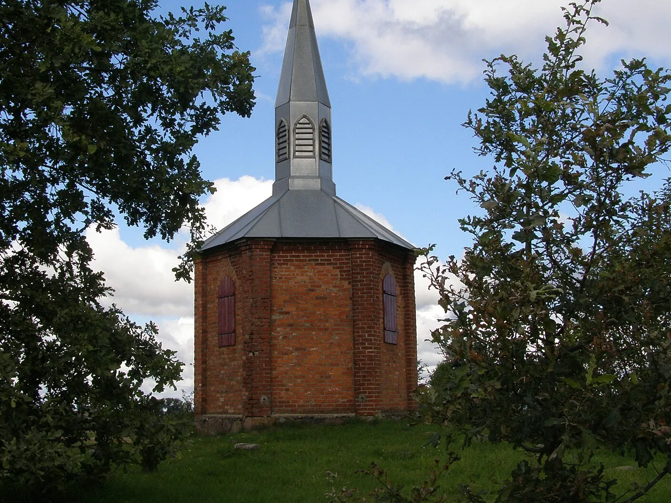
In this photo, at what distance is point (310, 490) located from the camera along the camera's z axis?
1139cm

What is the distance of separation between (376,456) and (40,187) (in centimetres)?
844

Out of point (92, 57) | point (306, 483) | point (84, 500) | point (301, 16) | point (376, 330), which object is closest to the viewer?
point (92, 57)

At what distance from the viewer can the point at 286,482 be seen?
1209cm

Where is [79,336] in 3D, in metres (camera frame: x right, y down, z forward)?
(-2.81, 0.93, 8.37)

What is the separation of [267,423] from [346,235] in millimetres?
5003

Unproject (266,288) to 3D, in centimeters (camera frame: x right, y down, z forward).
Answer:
(-172, 93, 1911)

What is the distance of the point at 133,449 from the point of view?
8.82 meters

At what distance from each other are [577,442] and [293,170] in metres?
18.3

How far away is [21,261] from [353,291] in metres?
11.3

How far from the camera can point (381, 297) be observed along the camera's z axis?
1990cm

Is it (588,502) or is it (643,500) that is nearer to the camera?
(588,502)

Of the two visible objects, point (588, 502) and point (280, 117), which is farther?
point (280, 117)

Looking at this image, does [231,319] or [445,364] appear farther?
[231,319]

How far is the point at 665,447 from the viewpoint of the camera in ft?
13.6

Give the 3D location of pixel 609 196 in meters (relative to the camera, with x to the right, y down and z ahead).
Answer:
(1.55, -0.32, 4.40)

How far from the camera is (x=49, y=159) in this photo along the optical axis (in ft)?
27.3

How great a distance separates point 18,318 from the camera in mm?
8499

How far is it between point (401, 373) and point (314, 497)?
9.82 m

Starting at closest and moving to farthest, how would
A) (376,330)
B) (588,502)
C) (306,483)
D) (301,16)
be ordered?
(588,502) < (306,483) < (376,330) < (301,16)

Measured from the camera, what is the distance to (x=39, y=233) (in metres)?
8.62

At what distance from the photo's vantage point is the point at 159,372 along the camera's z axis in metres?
8.76

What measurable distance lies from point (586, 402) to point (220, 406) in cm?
1675
